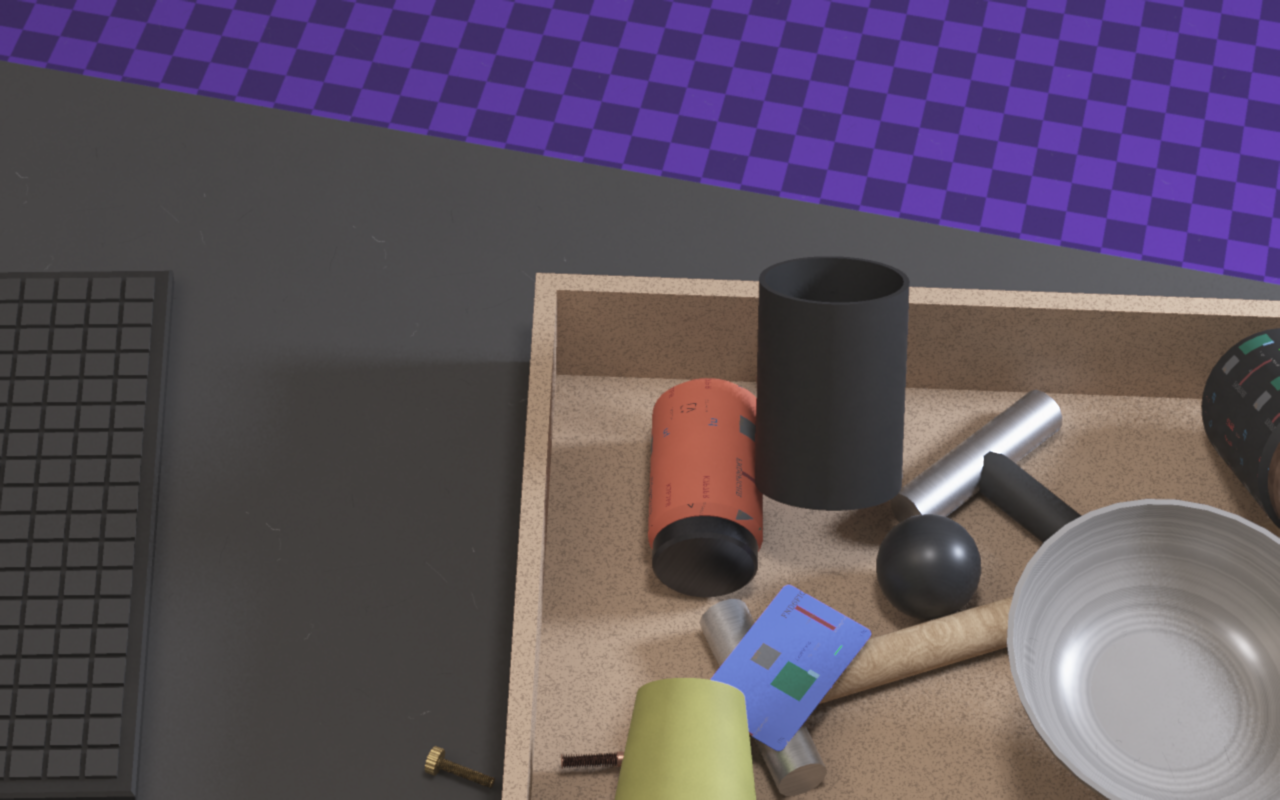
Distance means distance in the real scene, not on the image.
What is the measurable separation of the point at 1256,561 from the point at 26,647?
637mm

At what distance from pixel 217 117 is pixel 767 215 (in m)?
0.34

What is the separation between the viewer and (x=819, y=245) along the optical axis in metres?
1.97

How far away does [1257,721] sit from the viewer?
5.568 feet

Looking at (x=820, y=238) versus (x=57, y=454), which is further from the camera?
(x=820, y=238)

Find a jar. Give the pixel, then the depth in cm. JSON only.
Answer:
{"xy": [704, 488], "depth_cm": 177.1}

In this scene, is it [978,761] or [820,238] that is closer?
[978,761]

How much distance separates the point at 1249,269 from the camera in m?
2.85

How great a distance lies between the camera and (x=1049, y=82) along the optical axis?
2.99 meters

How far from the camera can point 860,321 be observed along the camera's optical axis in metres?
1.72

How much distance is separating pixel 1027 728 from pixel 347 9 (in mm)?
1452

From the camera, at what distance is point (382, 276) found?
1948 millimetres

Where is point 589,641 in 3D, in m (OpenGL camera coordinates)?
(-0.027, -0.128, -1.781)

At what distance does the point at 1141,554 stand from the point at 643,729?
0.902 ft

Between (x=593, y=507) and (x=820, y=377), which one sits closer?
(x=820, y=377)

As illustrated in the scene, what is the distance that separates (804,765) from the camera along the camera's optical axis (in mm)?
1703

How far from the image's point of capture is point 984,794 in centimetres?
172.5

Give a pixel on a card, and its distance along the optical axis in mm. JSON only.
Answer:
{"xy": [790, 663], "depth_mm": 1738}

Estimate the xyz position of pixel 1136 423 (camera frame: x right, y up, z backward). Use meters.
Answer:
(0.279, -0.013, -1.887)
